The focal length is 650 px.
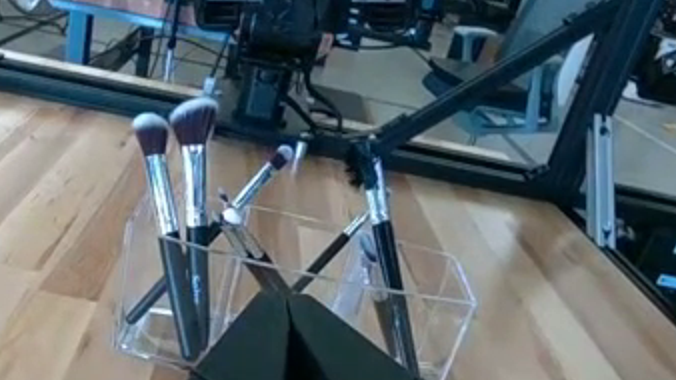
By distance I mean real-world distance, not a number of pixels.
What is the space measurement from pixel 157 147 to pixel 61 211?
6.72 inches

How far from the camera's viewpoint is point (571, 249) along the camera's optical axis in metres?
0.683

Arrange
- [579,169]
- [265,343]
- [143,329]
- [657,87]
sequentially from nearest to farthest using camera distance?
[265,343], [143,329], [579,169], [657,87]

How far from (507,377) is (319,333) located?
1.230ft

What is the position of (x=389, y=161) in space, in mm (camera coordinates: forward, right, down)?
(772, 55, -33)

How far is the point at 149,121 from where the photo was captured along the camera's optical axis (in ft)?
1.148

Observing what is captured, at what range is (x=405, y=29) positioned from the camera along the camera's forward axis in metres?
0.578

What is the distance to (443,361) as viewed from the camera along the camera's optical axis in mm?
429

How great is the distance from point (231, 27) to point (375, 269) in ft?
0.925

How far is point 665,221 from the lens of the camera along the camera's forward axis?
830mm

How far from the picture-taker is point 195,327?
0.349 m

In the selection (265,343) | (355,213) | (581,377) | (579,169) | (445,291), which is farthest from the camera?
(579,169)

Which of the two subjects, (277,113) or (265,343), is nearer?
(265,343)

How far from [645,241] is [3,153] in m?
0.728

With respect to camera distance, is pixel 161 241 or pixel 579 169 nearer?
pixel 161 241

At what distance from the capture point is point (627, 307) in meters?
0.587

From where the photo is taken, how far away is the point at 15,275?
383mm

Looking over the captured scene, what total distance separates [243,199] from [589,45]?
0.571m

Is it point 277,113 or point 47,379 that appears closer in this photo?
point 47,379

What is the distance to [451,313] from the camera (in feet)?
1.605

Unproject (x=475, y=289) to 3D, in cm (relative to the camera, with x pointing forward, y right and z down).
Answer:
(54.3, 10.8, 8.0)

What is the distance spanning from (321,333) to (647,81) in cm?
85.2

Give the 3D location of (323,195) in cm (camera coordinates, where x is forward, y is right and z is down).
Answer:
(64.8, -1.7, 0.5)
